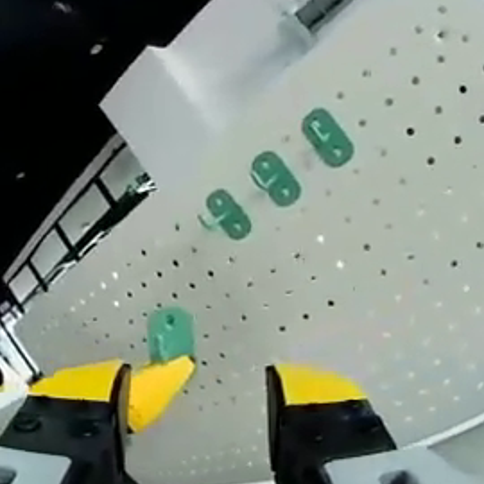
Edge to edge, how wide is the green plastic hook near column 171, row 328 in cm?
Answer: approximately 2.4 cm
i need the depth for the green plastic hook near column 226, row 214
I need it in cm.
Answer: approximately 31.5 cm
